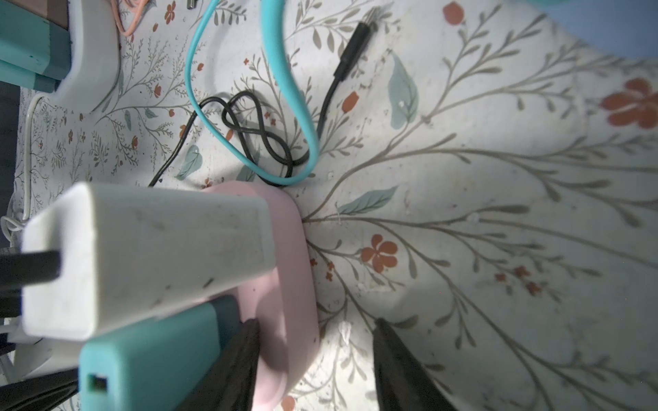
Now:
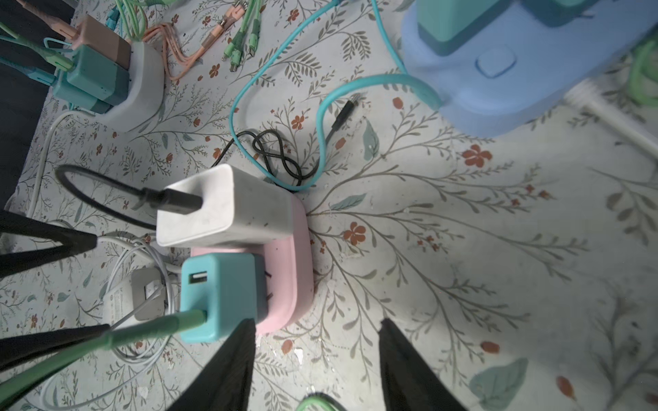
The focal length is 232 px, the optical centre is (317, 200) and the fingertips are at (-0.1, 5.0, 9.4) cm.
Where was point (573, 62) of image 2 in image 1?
out of view
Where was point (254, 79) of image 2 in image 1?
[209, 15]
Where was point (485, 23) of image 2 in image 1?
out of view
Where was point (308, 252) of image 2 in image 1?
[308, 278]
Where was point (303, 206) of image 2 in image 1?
[297, 208]
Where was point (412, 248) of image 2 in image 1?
[485, 285]
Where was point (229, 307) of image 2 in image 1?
out of view
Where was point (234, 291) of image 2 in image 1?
[159, 395]
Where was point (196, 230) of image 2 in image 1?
[57, 322]
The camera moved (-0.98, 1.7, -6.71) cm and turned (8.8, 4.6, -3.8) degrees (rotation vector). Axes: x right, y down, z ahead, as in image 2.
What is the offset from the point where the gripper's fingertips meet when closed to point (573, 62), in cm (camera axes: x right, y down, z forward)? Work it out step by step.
Match in image 1: out of view, so can't triangulate
Estimated depth ≈ 10.9 cm
Right of the camera ≈ 12.1 cm
Down from the camera ≈ -6.1 cm
From the fingertips = (right, down, depth) - fingertips = (12.1, -6.1, 10.9) - (-0.1, 5.0, 9.4) = (12.2, -11.1, 1.5) cm
Between the fingers? no
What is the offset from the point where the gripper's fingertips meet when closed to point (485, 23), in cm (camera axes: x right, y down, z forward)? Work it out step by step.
Match in image 1: out of view, so can't triangulate
Estimated depth ≈ 12.5 cm
Right of the camera ≈ 9.2 cm
Down from the camera ≈ -9.0 cm
From the fingertips = (right, down, depth) - fingertips = (9.2, -9.0, 12.5) - (-0.1, 5.0, 9.4) = (9.3, -14.0, 3.1) cm
Between the fingers? no
